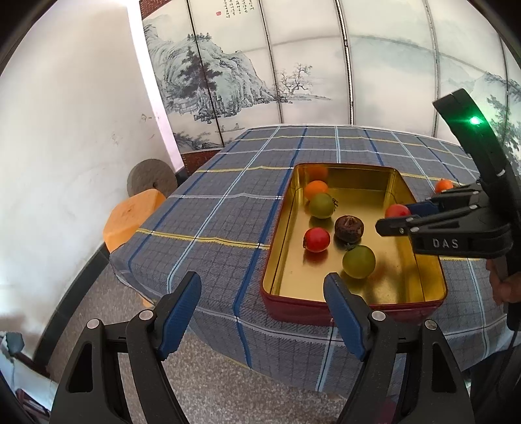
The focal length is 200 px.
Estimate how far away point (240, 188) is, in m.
0.378
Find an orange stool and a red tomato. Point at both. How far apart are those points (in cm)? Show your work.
Orange stool: pixel (129, 215), depth ≈ 70.8 cm
Red tomato: pixel (317, 239), depth ≈ 21.8 cm
Difference across the image ≈ 61.7 cm
Depth difference = 70.8 − 21.8 = 49.0 cm
Straight-line distance = √(difference across the image² + depth difference²) = √(61.7² + 49.0²) = 78.8 cm
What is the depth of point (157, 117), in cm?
142.2
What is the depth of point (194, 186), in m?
0.425
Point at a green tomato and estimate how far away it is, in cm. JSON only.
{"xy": [359, 262], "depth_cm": 18.0}
